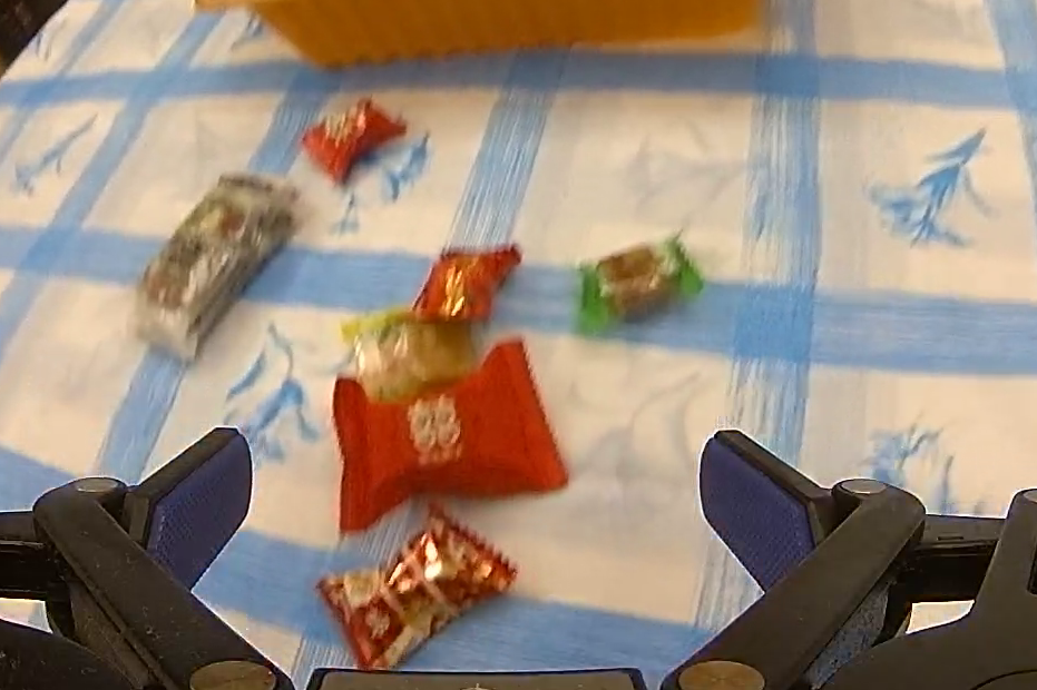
- Which is longer, physically speaking: the silver packet or the orange tray near 535,8?
- The orange tray
- Horizontally, relative to the silver packet, is the orange tray near 535,8 left or right in the picture?
- Right
- Relative to the big red candy, is the silver packet on the left or the right in the image?
- Left
- Depth from the camera, the orange tray near 535,8 as reference: is the big red candy closer or farther?
- Closer
- Relative to where the orange tray near 535,8 is in the frame, is the silver packet up or down?
- Down
- Measured from the orange tray near 535,8, is the big red candy up or down in the camera frame?
- Down
